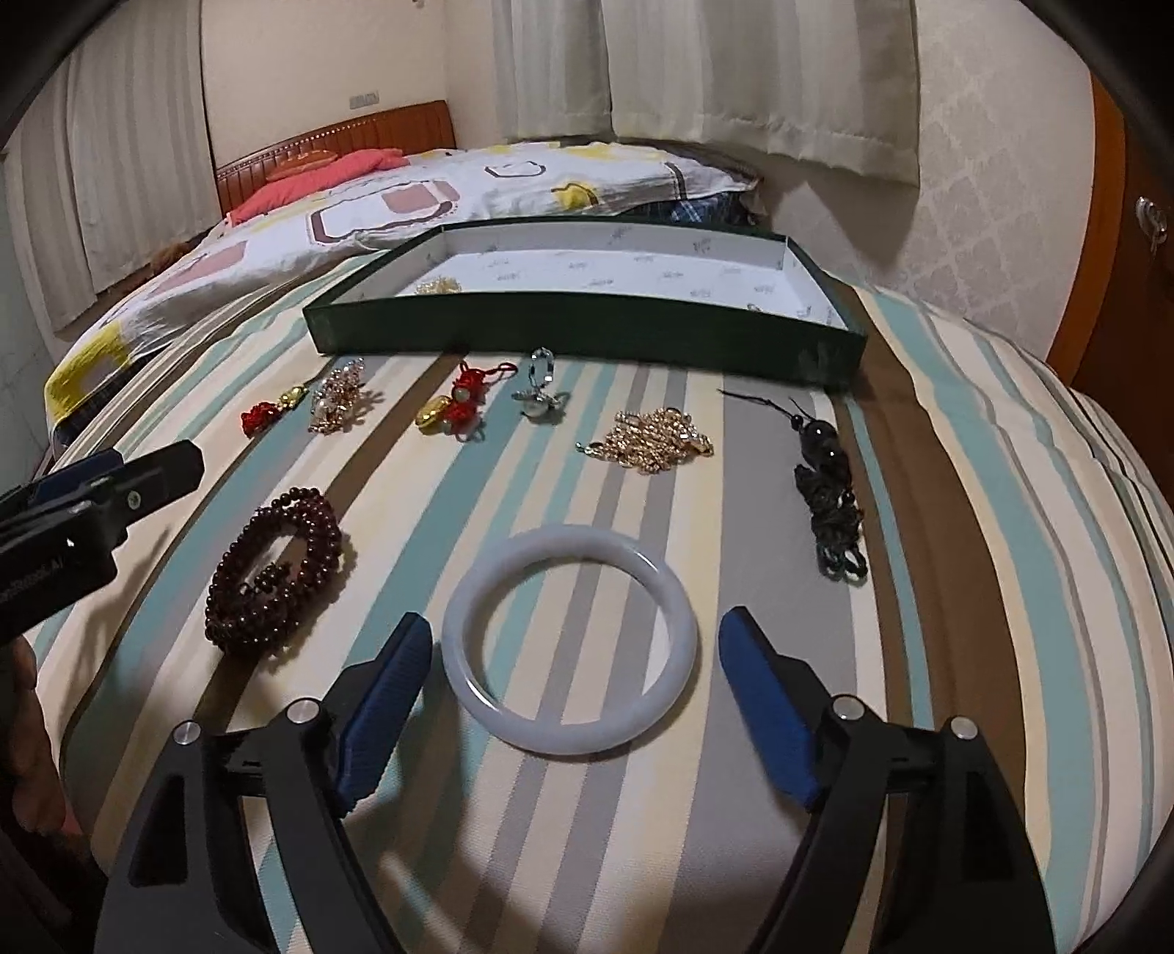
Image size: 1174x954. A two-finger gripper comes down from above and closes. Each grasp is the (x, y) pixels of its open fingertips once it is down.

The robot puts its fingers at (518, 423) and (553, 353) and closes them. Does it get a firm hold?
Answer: No

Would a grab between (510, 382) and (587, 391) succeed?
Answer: Yes

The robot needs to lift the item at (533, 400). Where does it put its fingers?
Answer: [[519, 382], [579, 388]]

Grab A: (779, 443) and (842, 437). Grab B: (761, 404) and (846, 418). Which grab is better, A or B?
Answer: A

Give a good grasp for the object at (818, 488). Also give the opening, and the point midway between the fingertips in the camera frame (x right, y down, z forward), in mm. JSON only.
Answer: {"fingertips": [[768, 449], [864, 465]], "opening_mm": 45, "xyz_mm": [102, -19, 165]}

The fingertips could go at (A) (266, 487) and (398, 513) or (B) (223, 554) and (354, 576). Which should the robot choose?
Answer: B

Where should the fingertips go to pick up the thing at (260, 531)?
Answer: [[216, 668], [331, 484]]

